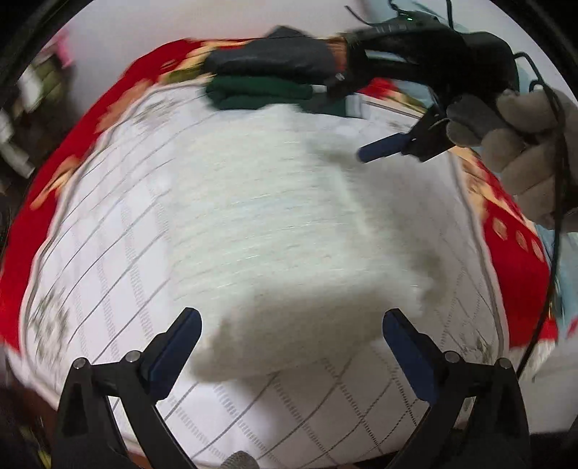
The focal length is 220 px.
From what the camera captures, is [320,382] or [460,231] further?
[460,231]

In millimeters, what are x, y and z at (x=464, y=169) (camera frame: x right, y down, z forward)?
(490, -211, 454)

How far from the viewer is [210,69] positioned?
359 mm

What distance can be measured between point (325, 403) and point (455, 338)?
0.237 metres

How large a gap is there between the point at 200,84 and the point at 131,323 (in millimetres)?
599

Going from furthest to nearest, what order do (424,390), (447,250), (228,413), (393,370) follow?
(447,250) > (393,370) > (228,413) > (424,390)

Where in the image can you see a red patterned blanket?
[513,231]

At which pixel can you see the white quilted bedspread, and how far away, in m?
(108, 274), 0.233 m

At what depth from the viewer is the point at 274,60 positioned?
36.1 cm

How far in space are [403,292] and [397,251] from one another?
6.6 cm

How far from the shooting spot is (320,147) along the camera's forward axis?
376mm

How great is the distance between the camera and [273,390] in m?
0.202

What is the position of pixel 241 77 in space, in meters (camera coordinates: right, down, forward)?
(-0.104, -0.360, 0.369)

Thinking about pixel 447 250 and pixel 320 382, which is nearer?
pixel 320 382

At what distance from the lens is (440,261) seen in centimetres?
30.8

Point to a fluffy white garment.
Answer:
[289,238]

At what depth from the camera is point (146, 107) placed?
0.423 meters

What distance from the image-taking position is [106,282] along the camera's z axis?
0.228 m

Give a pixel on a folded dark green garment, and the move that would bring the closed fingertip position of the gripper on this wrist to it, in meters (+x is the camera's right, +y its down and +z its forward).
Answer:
(260,92), offset (-0.061, -0.351, 0.251)

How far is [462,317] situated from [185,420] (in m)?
0.436

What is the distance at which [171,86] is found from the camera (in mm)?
460
